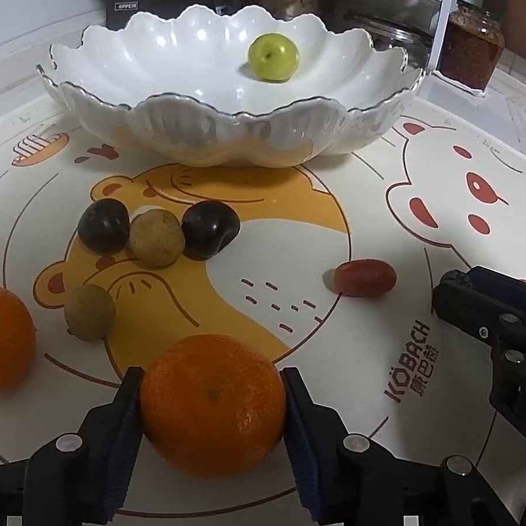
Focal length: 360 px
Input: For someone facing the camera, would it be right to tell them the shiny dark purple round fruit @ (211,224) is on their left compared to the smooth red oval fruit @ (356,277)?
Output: no
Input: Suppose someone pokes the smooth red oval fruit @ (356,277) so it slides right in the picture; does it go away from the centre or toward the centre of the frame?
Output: away from the centre
